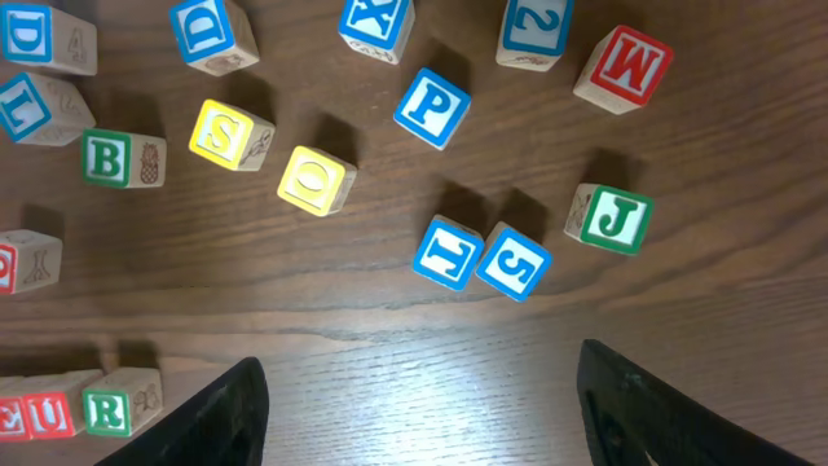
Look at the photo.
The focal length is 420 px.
From the viewpoint of someone facing the lens, which side is the red-lettered wooden cube seen at (630,58) on when compared to the blue cube seen at (435,104), left or right?
left
Would light from a torch held at the green block seen at (108,144) have to travel right or left across the picture to reach the red-lettered wooden cube seen at (630,58)?
right
Treating the image as a 2D array with row 0 at the bottom, is the yellow cube seen at (320,176) in a lower-numbered row than the blue cube seen at (435,104)?
yes
In a mirrored, selfie-style preview of this shot, which way from the blue cube seen at (435,104) is the green block seen at (108,144): left or right?
right
